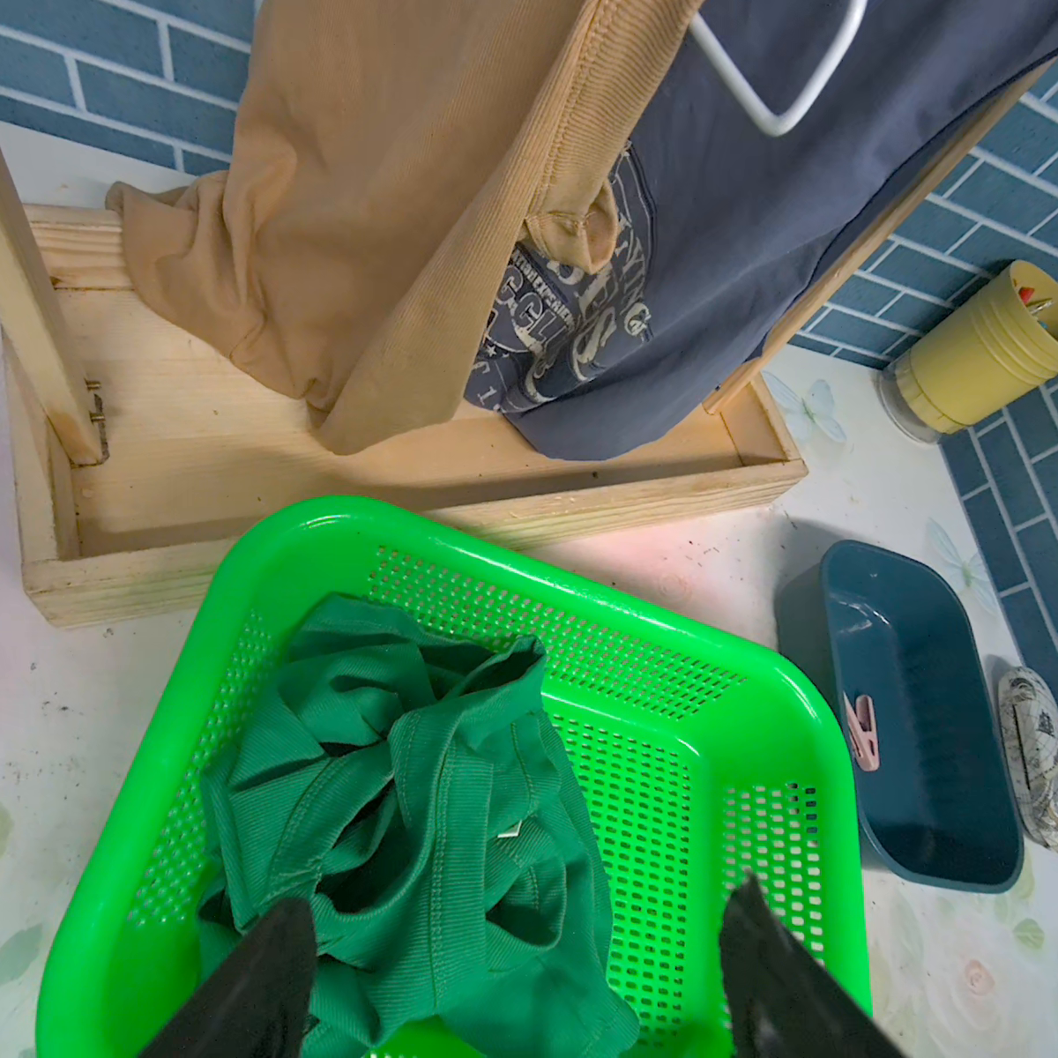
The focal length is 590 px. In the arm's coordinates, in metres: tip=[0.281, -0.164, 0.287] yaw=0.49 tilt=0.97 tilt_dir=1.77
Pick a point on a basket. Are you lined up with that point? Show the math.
Basket: at (694, 659)
Going straight down, the gripper lands at: (341, 881)
Gap right in the image ≈ 0.198 m
Gap up in the image ≈ 0.113 m
Image right, in the arm's axes = (cos(yaw), sin(yaw)) = (cos(0.49), sin(0.49)) = (0.882, 0.471)
Image up, in the arm's axes = (-sin(yaw), cos(yaw)) = (-0.471, 0.882)
Move = gap right · image right + gap up · image up = 0.198 · (0.882, 0.471) + 0.113 · (-0.471, 0.882) = (0.121, 0.193) m
New position = tip + move = (0.281, -0.164) + (0.121, 0.193) = (0.402, 0.029) m
Distance to move = √(0.121² + 0.193²) = 0.228 m
Lined up (within 0.02 m)? 0.228 ≥ 0.02, so no
